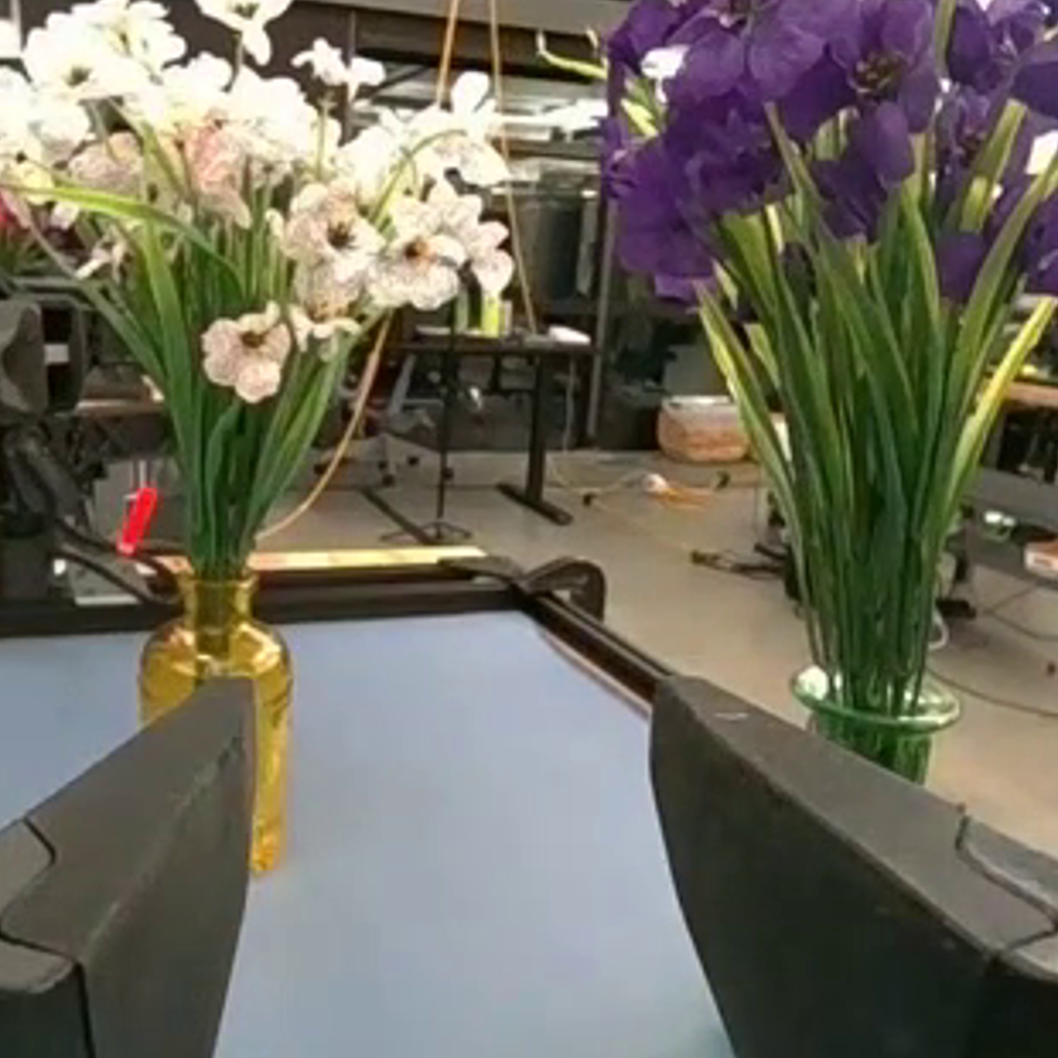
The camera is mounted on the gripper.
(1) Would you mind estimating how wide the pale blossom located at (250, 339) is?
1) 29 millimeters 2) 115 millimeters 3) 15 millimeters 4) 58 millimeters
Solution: 1)
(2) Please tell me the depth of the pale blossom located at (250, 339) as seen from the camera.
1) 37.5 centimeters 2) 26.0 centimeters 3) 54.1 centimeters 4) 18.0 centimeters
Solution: 1)
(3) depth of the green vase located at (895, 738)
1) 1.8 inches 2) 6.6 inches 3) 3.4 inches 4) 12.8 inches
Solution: 4)
